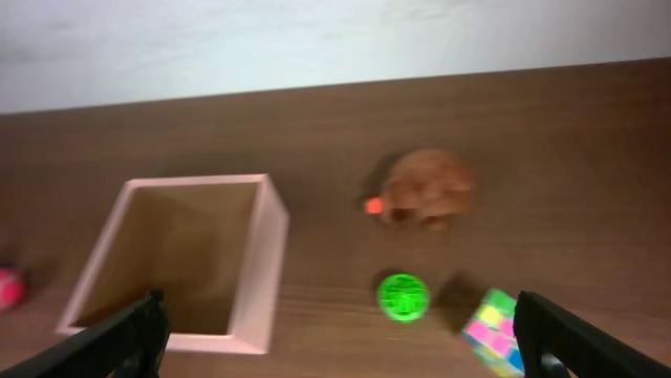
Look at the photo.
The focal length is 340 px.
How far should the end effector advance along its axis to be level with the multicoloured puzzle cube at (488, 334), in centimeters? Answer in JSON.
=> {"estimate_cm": 16.3}
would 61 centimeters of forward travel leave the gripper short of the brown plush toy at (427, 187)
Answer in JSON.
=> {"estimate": false}
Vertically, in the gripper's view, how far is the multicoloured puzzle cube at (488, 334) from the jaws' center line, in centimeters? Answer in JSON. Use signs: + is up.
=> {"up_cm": -18.8}
